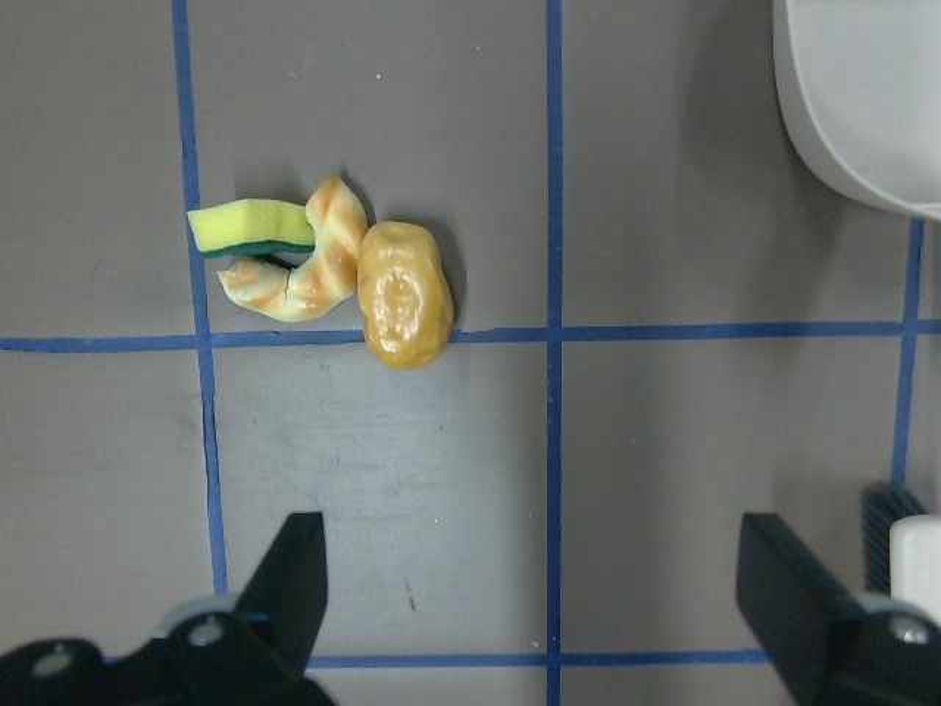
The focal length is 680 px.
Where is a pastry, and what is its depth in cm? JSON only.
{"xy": [335, 256], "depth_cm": 42.8}
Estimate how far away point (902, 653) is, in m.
0.094
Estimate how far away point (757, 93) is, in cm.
44.2
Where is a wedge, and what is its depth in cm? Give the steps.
Pixel: (249, 228)
Edges: (191, 230), (310, 224)
Span in pixels = sqrt((310 - 191)^2 + (230 - 224)^2) = 119 px
True span ≈ 7.2 cm
Distance = focal length * true span / span in pixels = 680 * 7.2 / 119 = 41.1 cm
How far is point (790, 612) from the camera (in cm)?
11.5
